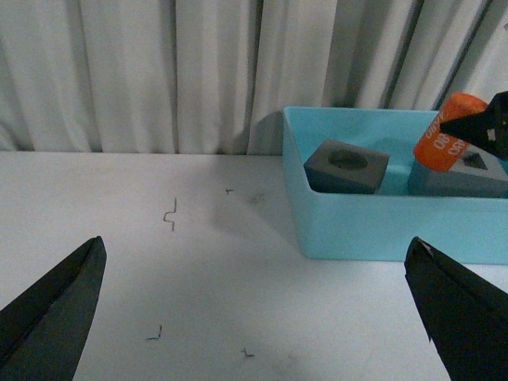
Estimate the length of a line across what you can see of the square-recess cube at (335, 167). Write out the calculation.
Physical size ~ 9.2 cm
Edges: (307, 160), (381, 180)
Size in the image = sqrt((381 - 307)**2 + (180 - 160)**2) = 77 px
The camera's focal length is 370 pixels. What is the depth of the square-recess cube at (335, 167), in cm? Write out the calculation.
Depth = focal length * physical size / size in the image = 370 * 9.2 / 77 = 44.2 cm
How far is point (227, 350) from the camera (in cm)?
34.9
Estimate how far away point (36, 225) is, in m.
0.498
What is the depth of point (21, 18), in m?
0.508
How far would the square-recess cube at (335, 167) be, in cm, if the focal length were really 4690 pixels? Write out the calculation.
Depth = focal length * physical size / size in the image = 4690 * 9.2 / 77 = 560.4 cm
